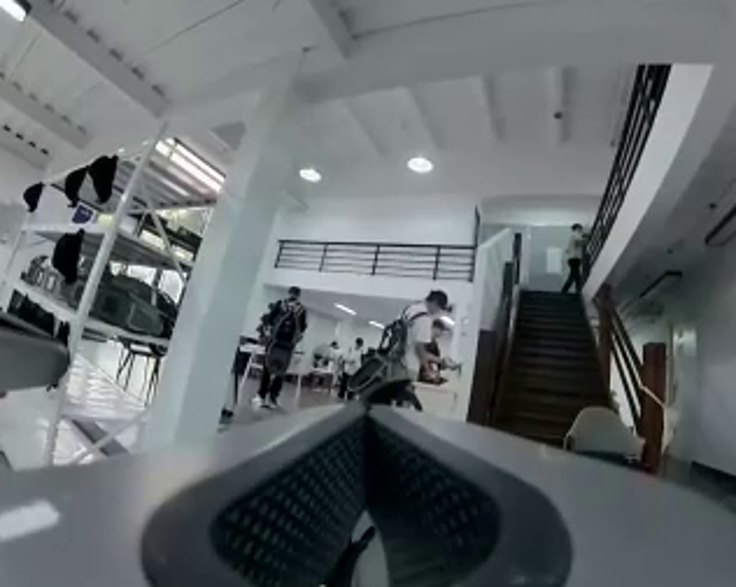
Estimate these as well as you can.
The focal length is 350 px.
Pixel column 478, row 366 sits 2.88 m from the camera.
The camera is separated from pixel column 301, row 57 by 1.86 m.
Between pixel column 327, row 85 and pixel column 180, row 387, the nearer to the camera turns out to be pixel column 180, row 387.
The straight-line distance between pixel column 301, row 57 and pixel column 180, row 387 is 1.99 m.
The distance between the lens and pixel column 604, row 373 is 3.70 m.
From pixel column 478, row 366 to pixel column 287, row 329 it is 2.80 m.
The z-distance from the camera to pixel column 287, row 329 is 4.81 m.
